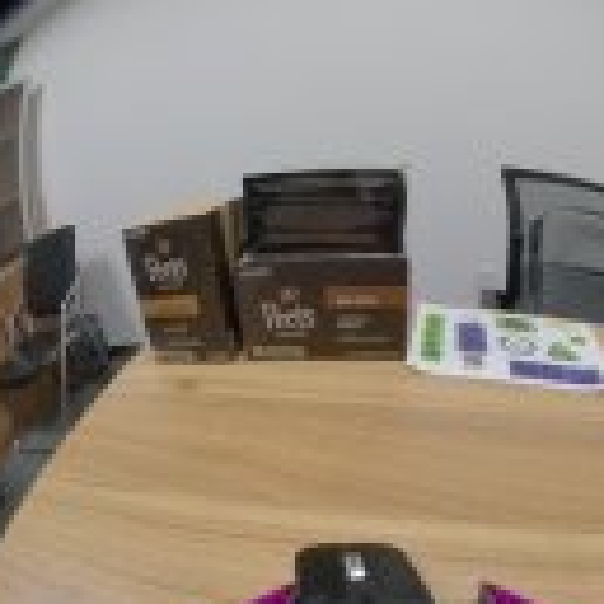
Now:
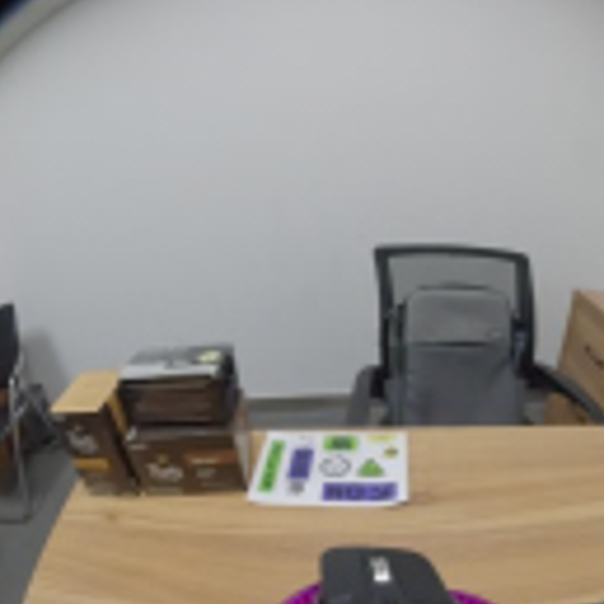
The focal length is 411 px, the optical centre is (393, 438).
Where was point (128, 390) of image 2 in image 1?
[255, 193]
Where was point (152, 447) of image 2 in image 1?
[276, 274]
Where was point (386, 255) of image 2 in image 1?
[513, 175]
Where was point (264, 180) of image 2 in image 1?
[364, 109]
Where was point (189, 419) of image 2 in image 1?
[344, 237]
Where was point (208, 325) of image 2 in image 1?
hidden
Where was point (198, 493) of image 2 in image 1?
[331, 357]
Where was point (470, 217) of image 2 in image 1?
[577, 169]
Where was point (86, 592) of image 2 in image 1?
[129, 483]
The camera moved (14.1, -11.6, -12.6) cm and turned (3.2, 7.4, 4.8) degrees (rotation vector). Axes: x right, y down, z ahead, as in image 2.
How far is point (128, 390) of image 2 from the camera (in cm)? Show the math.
Same point in image 1: (255, 193)
Lens distortion: too large to triangulate
Depth by eye ≈ 39.1 cm
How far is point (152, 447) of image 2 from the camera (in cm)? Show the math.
Same point in image 1: (276, 274)
Lens distortion: too large to triangulate
Depth by eye ≈ 42.3 cm
